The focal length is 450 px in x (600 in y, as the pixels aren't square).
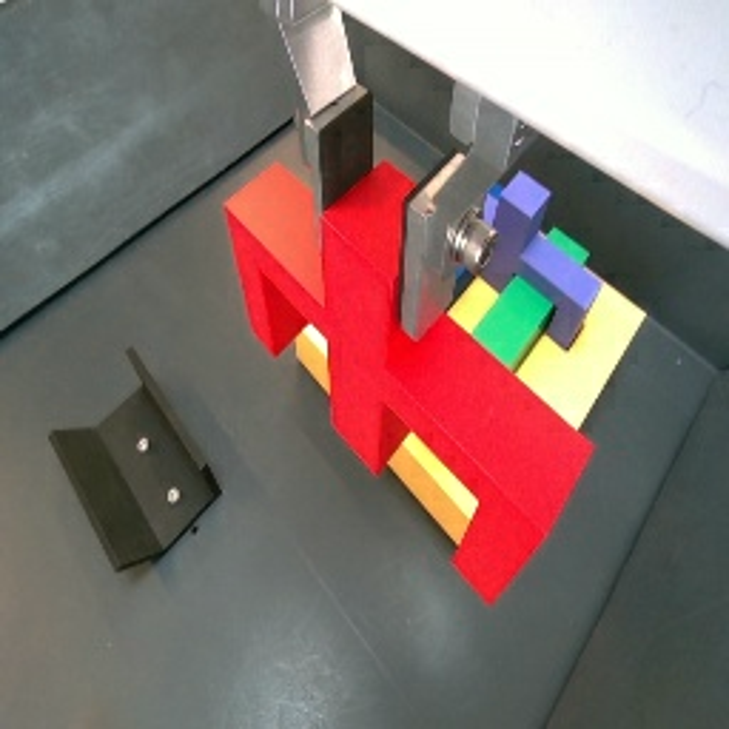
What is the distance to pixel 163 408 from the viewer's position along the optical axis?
37.2cm

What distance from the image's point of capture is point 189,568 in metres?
0.36

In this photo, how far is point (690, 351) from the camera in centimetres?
45.2

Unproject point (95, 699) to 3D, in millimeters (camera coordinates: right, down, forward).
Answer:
(-193, 186, 326)

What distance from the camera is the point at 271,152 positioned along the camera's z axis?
58.5 cm

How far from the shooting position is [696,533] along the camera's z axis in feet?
1.08

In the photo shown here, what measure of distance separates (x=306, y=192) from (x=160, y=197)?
410mm

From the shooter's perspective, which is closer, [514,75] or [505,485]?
[514,75]

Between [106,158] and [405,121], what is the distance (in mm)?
373

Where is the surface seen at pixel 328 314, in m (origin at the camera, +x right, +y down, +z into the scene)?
(-0.010, -0.014, 0.165)

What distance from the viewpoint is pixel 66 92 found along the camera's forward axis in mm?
476

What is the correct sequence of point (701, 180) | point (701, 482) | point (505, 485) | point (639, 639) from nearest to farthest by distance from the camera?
1. point (701, 180)
2. point (505, 485)
3. point (639, 639)
4. point (701, 482)

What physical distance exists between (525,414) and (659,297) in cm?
40.9

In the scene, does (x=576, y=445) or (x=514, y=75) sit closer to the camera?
(x=514, y=75)

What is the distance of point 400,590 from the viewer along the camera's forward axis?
357 mm

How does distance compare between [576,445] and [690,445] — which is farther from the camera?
[690,445]

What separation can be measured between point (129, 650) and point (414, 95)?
1.792 ft

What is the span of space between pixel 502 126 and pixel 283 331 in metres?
0.16

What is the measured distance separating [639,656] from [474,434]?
0.826ft

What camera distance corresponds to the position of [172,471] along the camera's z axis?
0.40 meters

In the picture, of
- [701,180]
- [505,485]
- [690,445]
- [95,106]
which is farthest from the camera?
[95,106]

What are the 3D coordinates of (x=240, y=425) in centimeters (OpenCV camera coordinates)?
(-10.9, 4.4, 41.9)

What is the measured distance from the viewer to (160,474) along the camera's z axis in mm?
394
